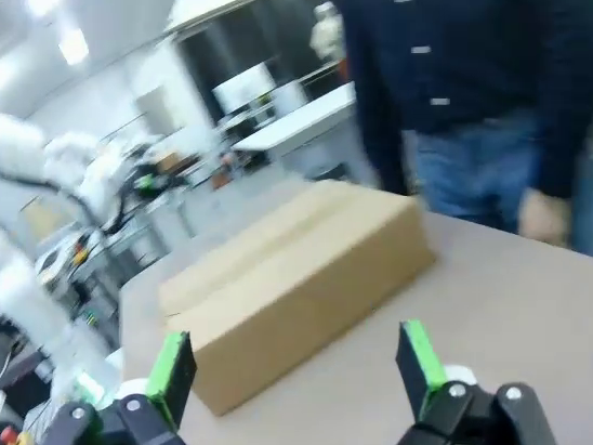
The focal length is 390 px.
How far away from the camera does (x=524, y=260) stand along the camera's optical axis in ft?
1.419

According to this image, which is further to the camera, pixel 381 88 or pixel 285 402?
pixel 381 88

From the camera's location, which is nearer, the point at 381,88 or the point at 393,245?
the point at 393,245

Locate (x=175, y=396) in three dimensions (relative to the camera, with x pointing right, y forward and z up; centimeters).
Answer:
(-3.8, 11.1, -5.5)

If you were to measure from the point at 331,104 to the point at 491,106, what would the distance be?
1512 mm

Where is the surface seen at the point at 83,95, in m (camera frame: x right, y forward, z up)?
(-3.052, 4.886, 1.836)

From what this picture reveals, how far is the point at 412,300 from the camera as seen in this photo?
47.2 centimetres

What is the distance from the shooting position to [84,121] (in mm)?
4968

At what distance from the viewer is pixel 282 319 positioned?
1.432ft

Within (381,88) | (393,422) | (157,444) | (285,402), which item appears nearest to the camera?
(157,444)

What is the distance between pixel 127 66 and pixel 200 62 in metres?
1.106

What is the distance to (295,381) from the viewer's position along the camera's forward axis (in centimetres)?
43.9

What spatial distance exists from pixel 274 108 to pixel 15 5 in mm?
3456

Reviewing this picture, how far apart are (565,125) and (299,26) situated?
579.5cm

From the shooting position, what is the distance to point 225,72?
5.480 metres

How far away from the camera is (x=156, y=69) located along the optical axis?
523.6 centimetres

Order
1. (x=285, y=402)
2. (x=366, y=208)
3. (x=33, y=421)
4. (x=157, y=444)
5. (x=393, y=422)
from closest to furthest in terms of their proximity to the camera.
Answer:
(x=157, y=444) → (x=393, y=422) → (x=285, y=402) → (x=366, y=208) → (x=33, y=421)

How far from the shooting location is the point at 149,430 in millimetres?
85

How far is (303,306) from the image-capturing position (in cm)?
44.4

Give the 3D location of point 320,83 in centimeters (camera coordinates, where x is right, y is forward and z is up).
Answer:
(37.4, 559.1, 205.7)

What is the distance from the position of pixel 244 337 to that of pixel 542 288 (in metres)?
0.343

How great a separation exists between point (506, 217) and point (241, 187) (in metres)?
4.053

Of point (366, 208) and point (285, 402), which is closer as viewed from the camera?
point (285, 402)
